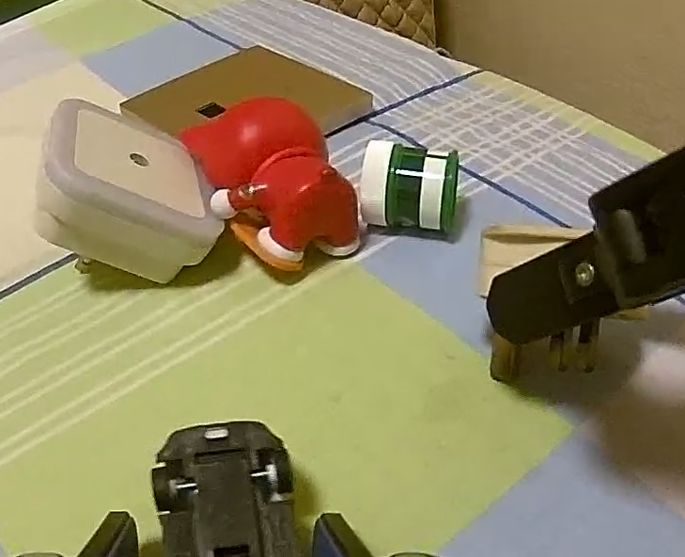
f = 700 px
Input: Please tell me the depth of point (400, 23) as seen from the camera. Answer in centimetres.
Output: 84 centimetres
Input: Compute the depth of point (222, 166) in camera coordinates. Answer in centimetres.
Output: 25 centimetres
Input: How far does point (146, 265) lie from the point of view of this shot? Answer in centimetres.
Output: 23 centimetres
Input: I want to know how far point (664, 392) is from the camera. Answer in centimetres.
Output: 20 centimetres
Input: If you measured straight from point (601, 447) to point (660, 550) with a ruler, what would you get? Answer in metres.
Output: 0.04 metres
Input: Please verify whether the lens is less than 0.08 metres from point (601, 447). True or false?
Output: false
